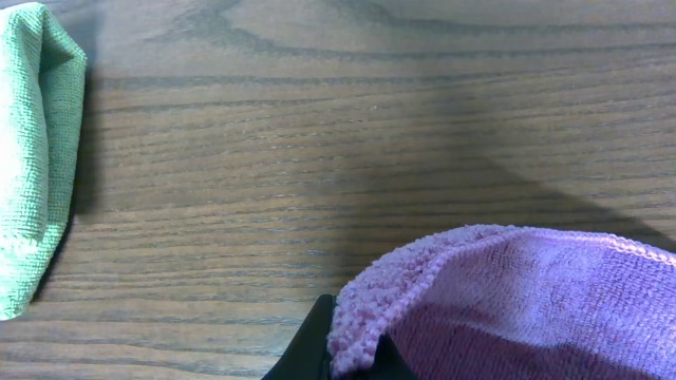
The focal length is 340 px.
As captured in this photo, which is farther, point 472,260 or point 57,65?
point 57,65

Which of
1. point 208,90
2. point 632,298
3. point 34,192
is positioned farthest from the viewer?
point 208,90

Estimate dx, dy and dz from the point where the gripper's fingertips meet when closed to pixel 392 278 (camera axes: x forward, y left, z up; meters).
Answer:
(0.004, -0.016, 0.008)

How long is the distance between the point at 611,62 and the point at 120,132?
0.25 metres

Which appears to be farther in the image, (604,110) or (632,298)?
(604,110)

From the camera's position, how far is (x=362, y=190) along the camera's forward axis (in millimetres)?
162

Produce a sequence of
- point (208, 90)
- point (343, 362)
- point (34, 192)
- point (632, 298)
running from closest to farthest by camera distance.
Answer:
point (343, 362)
point (632, 298)
point (34, 192)
point (208, 90)

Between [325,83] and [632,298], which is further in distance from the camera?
[325,83]

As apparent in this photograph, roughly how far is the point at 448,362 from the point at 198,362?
0.360 ft

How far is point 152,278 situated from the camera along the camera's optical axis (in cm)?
16.8

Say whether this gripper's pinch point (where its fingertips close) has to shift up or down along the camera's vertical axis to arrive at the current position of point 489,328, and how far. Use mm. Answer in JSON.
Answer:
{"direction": "down", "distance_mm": 21}

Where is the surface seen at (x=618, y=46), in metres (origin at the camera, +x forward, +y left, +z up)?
(0.158, -0.129, 0.067)

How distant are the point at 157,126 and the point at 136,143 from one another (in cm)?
1.5

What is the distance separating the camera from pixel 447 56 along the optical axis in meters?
0.17

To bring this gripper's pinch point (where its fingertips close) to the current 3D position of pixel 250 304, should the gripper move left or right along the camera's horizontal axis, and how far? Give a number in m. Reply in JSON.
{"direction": "left", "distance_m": 0.041}

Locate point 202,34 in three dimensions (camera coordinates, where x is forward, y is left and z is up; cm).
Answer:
(20.0, 8.1, 9.2)

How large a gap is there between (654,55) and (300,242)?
183mm

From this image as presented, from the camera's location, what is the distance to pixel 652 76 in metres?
0.15

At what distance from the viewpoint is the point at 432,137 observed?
0.16m

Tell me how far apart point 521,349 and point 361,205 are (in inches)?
3.43

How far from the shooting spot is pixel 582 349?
0.13m

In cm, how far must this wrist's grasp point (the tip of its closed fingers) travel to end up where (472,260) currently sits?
6.6

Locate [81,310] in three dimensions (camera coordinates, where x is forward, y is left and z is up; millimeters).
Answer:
(170, 130, -60)

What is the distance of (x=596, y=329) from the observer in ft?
0.43

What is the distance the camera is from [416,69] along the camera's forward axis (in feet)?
0.56

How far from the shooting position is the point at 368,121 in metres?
0.17

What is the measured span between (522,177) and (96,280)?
212mm
